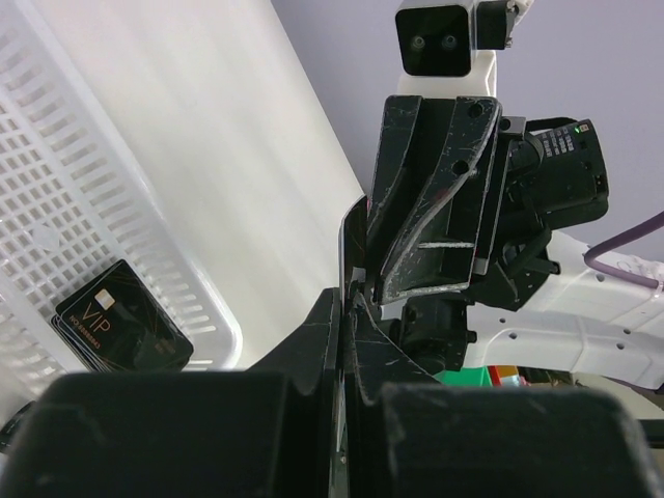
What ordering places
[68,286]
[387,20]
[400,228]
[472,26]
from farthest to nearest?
[387,20] → [68,286] → [472,26] → [400,228]

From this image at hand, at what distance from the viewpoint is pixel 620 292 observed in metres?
0.336

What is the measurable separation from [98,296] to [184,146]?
0.153m

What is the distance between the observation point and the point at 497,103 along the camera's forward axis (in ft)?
0.667

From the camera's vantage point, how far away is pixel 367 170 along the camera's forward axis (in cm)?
69.3

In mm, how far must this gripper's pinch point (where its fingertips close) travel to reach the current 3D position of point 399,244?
44

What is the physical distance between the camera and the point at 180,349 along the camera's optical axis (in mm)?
289

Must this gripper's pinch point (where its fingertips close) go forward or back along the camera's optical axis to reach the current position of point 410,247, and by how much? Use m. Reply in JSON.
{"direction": "forward", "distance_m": 0.029}

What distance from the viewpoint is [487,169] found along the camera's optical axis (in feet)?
0.698

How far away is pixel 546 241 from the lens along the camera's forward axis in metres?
0.299

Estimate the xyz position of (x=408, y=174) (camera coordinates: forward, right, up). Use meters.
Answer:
(0.213, 0.037, 0.039)

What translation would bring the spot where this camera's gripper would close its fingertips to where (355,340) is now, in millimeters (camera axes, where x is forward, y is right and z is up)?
(-53, 3, -2)

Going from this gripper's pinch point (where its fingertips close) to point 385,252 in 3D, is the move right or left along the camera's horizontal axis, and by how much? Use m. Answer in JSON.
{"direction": "right", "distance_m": 0.021}

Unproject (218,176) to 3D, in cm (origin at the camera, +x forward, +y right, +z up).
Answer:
(37.3, -11.0, 6.7)

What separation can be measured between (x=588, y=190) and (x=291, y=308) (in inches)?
11.46

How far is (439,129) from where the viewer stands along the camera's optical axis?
22.2 centimetres

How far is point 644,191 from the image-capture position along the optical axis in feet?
1.938

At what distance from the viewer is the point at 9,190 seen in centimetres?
22.2

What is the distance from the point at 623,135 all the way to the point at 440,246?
51.3cm

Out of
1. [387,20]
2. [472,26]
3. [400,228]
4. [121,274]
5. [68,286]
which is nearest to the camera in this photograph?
[400,228]

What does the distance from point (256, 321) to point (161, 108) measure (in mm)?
201

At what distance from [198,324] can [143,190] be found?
0.107 metres

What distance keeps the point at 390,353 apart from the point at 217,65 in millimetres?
398

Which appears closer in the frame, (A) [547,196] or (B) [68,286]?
(B) [68,286]

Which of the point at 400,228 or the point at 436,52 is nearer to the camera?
the point at 400,228

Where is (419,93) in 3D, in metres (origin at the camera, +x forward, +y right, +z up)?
(0.240, 0.049, 0.092)
